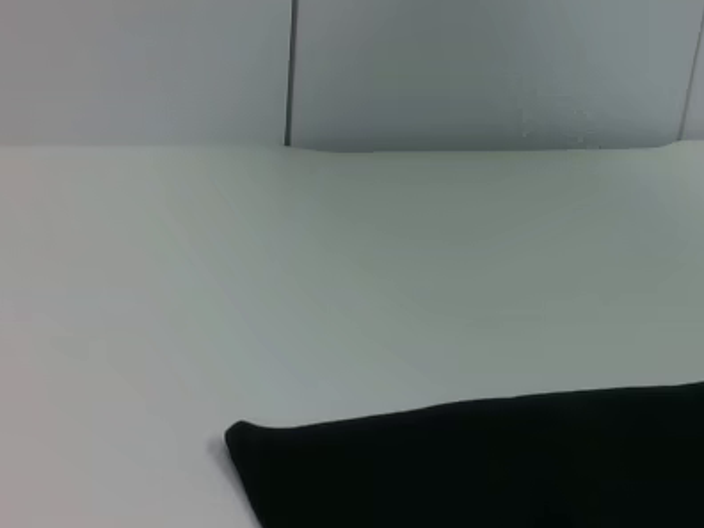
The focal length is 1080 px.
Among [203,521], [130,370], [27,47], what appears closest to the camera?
[203,521]

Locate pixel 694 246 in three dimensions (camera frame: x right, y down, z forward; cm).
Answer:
(24.6, -1.3, 78.0)

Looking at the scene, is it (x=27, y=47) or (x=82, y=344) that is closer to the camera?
(x=82, y=344)

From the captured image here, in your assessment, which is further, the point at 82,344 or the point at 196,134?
the point at 196,134

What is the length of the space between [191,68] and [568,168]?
0.34 m

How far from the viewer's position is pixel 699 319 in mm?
657

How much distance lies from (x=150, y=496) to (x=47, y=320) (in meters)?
0.18

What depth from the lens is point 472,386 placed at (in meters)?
0.56

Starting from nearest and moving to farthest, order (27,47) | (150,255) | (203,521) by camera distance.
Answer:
(203,521), (150,255), (27,47)

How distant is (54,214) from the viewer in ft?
2.44

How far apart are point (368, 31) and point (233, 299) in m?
0.36

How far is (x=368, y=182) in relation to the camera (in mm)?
867

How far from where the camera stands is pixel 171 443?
0.48 metres

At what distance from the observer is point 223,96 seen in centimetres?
90.3

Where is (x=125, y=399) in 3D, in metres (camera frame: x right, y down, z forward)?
(-0.108, 0.065, 0.519)

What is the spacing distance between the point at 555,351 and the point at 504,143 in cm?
42.8

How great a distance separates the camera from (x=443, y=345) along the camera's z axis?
0.60 metres

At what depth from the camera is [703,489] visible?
477 mm

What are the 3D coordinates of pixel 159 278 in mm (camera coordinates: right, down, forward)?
(-117, 9, 656)

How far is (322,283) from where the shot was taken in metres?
0.67

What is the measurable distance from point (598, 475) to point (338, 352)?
15.9 centimetres

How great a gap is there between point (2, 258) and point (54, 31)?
251 millimetres

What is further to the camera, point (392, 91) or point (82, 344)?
point (392, 91)
